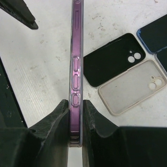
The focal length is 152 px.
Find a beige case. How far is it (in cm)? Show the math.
Location: (132, 87)
Edge pixels: (104, 103), (159, 70)
Size in the image = √((159 - 104)² + (103 - 70)²) = 64 px
Physical size ≈ 15.4 cm
Depth = focal length × physical size / size in the image = 152 × 15.4 / 64 = 36.6 cm
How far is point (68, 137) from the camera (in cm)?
10.7
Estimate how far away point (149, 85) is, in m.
0.347
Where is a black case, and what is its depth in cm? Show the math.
Location: (112, 59)
Edge pixels: (104, 45), (120, 73)
Size in the image = √((120 - 104)² + (73 - 45)²) = 32 px
Physical size ≈ 7.7 cm
Depth = focal length × physical size / size in the image = 152 × 7.7 / 32 = 36.6 cm
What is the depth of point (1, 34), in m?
0.377
